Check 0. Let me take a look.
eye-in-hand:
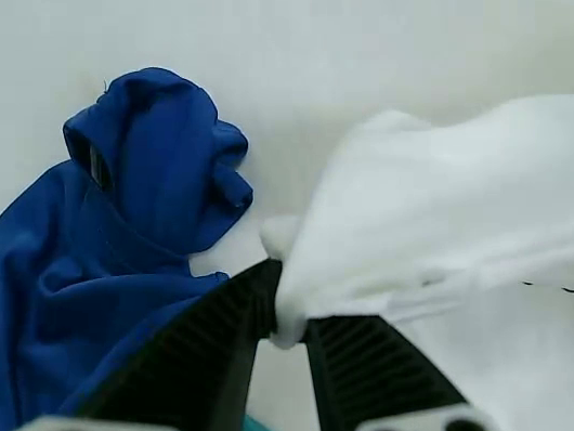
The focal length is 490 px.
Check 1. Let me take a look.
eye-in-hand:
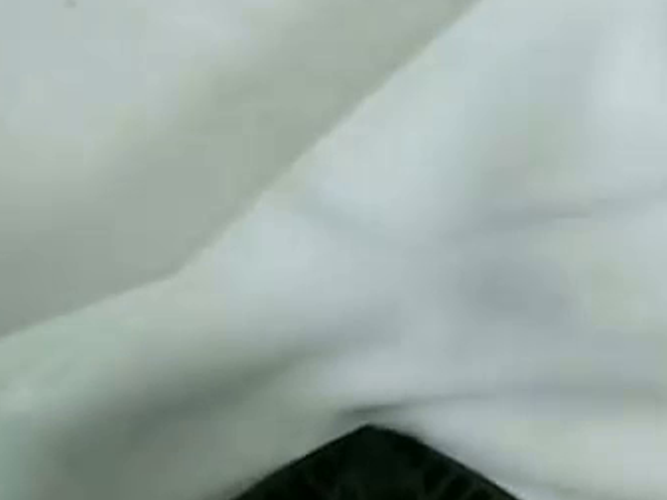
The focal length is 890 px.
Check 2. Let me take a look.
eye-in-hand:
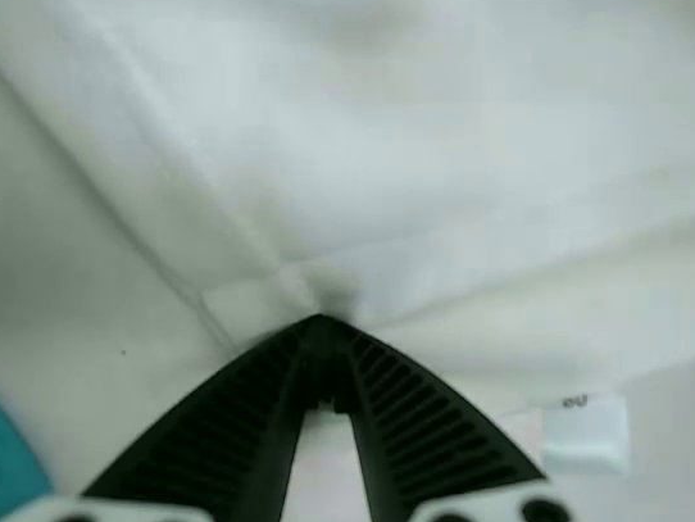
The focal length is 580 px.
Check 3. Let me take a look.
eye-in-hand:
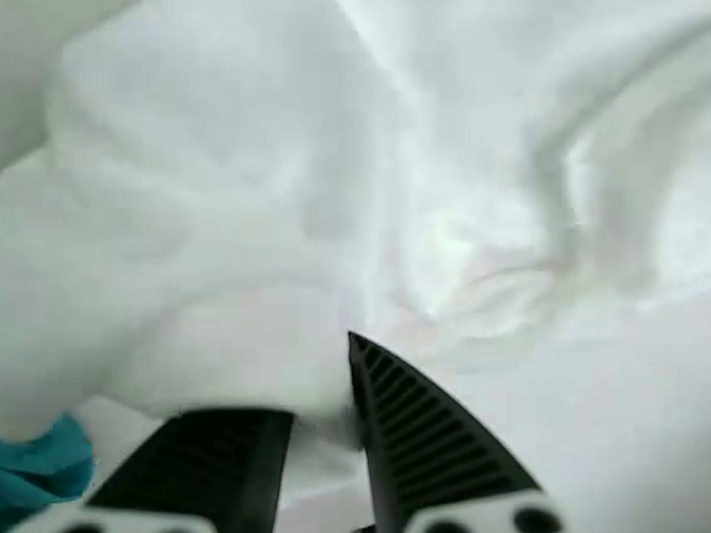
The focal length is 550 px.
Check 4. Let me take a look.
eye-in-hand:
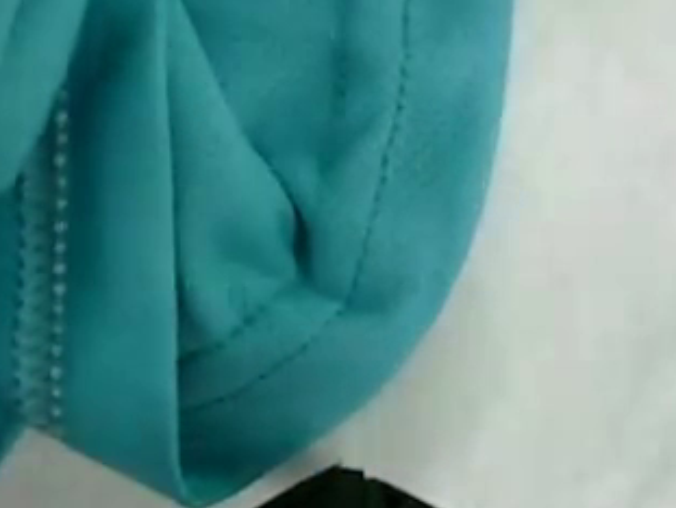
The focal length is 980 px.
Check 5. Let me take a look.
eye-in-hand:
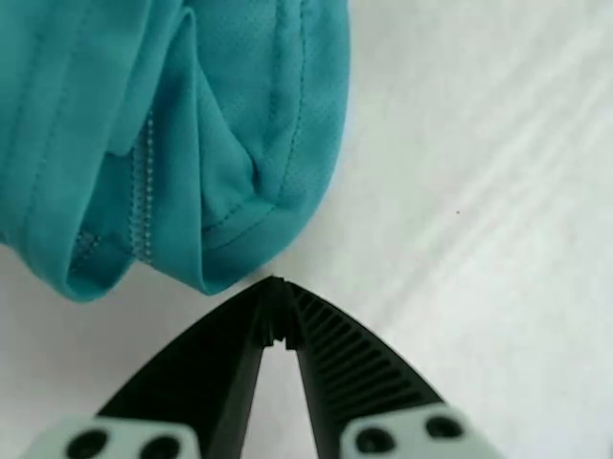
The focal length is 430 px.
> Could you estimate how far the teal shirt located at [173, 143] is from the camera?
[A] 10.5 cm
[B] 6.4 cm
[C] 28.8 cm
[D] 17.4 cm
[A] 10.5 cm
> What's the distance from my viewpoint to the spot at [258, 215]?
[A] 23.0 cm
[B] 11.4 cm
[B] 11.4 cm
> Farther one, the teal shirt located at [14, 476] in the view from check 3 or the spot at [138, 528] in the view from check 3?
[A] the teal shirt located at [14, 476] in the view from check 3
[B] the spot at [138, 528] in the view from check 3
[A] the teal shirt located at [14, 476] in the view from check 3
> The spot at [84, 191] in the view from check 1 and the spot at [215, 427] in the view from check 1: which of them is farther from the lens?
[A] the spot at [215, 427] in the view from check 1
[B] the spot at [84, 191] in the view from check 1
[A] the spot at [215, 427] in the view from check 1
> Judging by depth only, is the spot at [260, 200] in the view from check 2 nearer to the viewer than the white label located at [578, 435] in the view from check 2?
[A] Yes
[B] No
[A] Yes
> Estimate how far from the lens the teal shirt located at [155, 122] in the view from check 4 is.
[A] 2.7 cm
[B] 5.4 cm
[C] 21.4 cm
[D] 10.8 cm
[D] 10.8 cm
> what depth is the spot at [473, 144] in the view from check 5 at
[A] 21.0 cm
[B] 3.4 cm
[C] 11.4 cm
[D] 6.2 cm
[C] 11.4 cm
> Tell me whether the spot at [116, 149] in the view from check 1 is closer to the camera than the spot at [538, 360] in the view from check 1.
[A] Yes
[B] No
[A] Yes
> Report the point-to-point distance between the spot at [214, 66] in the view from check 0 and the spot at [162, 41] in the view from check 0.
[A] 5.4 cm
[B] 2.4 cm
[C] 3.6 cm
[C] 3.6 cm
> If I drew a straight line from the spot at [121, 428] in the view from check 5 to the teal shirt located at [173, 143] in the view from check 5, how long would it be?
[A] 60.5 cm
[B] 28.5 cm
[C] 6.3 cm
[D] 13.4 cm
[C] 6.3 cm
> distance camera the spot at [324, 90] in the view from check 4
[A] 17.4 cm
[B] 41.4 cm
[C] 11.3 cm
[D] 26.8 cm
[C] 11.3 cm
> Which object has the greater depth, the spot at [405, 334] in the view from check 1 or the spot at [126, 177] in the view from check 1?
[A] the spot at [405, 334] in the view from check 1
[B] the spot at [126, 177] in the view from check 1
[A] the spot at [405, 334] in the view from check 1
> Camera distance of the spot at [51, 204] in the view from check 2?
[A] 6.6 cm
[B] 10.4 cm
[B] 10.4 cm
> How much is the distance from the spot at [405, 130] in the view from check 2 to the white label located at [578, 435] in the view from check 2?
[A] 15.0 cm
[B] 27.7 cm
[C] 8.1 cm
[C] 8.1 cm
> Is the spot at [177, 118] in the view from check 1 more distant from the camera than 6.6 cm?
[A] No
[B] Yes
[B] Yes
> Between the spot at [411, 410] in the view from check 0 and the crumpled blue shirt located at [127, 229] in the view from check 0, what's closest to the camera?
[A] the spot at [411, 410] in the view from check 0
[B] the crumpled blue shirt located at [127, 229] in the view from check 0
[A] the spot at [411, 410] in the view from check 0
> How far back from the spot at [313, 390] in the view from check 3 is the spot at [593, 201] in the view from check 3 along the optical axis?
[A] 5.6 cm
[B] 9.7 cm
[A] 5.6 cm
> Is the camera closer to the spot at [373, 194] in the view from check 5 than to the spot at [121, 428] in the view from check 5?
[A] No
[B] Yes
[A] No
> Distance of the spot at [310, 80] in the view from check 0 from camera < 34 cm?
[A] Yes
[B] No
[A] Yes
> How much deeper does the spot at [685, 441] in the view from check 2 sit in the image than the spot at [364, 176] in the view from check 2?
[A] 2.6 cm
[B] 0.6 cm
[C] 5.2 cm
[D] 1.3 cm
[A] 2.6 cm
